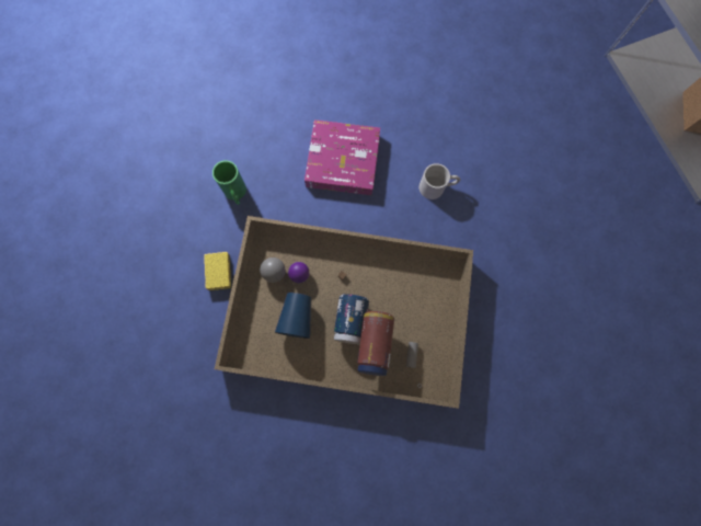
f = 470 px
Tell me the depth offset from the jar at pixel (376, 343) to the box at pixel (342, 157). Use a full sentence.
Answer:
Taking the jar at pixel (376, 343) as the reference, the box at pixel (342, 157) is farther away by 0.20 m.
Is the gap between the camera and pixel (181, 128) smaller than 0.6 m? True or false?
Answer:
false
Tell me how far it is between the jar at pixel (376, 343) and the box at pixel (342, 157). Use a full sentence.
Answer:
The actual distance between the jar at pixel (376, 343) and the box at pixel (342, 157) is close to 0.53 m.
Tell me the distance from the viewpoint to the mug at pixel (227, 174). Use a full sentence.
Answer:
The z-distance from the camera to the mug at pixel (227, 174) is 1.30 m.
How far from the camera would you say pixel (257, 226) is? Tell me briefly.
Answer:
Pixel (257, 226) sits 1.28 m from the camera.
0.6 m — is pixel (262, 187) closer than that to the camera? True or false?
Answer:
false
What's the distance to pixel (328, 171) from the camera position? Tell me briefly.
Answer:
Pixel (328, 171) has a depth from the camera of 1.30 m.
